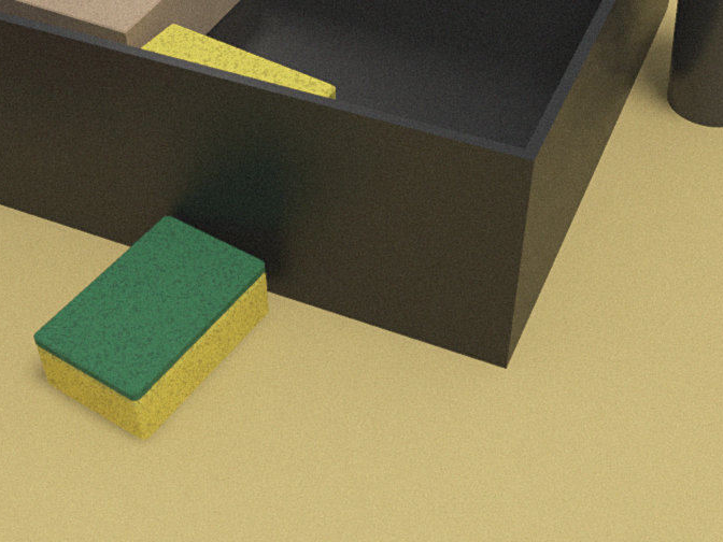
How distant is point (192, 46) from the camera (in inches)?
23.81

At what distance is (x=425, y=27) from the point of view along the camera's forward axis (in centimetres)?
68.2

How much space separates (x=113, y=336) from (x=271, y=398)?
73 mm

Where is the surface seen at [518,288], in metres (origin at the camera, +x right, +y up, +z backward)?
(0.064, -0.007, -0.473)

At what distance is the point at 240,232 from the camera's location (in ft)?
1.70

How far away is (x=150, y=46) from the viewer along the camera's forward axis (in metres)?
0.60

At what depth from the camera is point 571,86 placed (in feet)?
1.48

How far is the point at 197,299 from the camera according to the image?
0.49 meters

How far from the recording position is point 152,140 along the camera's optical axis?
50.0 cm

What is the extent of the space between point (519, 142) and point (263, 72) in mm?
138

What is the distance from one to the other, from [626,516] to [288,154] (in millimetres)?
197

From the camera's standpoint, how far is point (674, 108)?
0.63 m

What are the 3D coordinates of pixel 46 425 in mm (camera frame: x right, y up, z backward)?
(-134, -66, -488)

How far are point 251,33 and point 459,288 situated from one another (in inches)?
10.46

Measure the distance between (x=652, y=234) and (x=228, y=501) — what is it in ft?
0.81

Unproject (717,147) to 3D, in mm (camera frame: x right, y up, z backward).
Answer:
(185, 64, -610)

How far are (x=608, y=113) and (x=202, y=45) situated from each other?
0.21 metres

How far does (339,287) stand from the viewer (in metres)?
0.52
